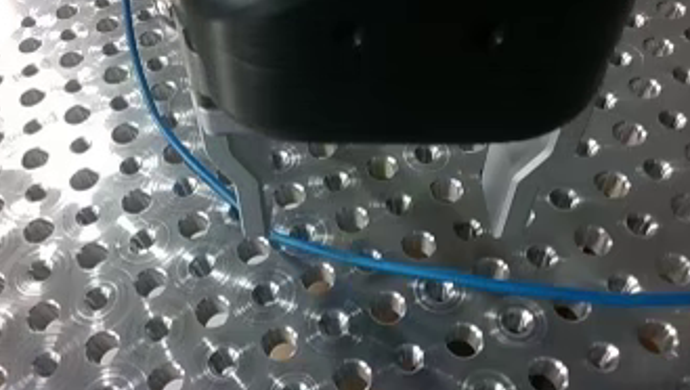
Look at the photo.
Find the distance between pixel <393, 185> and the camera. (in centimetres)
18.2 centimetres
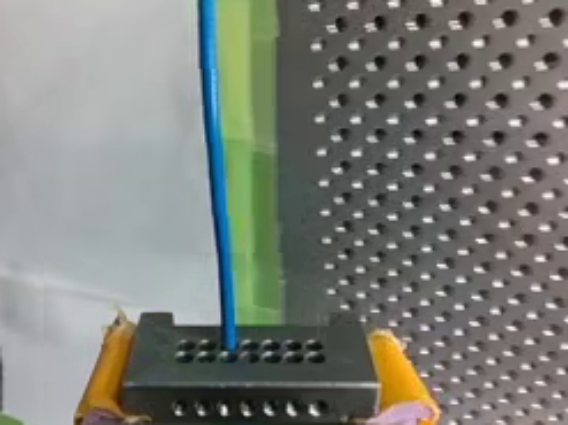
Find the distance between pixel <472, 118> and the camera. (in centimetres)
36.8 centimetres
